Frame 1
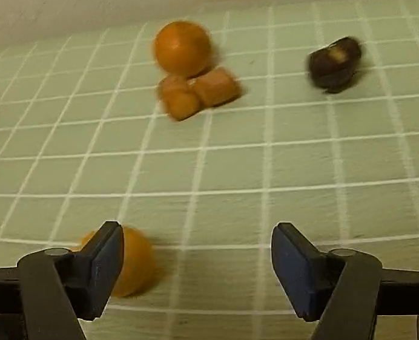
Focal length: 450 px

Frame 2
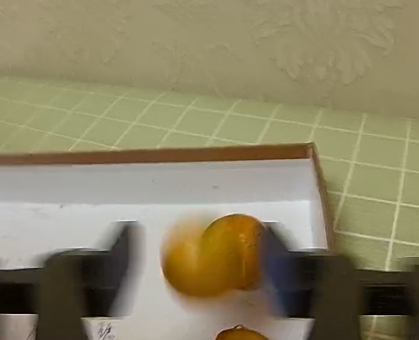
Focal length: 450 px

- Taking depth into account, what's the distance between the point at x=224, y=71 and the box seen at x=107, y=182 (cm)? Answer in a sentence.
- I'd say 18.8 centimetres.
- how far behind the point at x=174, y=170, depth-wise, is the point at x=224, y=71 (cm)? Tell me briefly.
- Something like 14.5 centimetres.
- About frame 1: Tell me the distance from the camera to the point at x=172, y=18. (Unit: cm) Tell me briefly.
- Approximately 39.6 centimetres.
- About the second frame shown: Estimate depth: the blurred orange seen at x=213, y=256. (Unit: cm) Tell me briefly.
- About 22.0 centimetres.
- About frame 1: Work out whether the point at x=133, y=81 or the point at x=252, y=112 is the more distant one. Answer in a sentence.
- The point at x=133, y=81 is the more distant one.
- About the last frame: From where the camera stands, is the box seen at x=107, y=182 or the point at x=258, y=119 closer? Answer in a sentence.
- The box seen at x=107, y=182 is the nearer one.
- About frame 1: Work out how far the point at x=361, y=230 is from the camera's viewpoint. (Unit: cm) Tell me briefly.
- 20.1 centimetres, roughly.
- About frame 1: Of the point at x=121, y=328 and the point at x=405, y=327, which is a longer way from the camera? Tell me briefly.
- Farther: the point at x=121, y=328
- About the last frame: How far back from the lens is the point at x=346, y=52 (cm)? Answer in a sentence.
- Its depth is about 37.2 centimetres.
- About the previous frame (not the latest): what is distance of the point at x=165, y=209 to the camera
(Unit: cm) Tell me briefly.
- Somewhere near 23.6 centimetres.
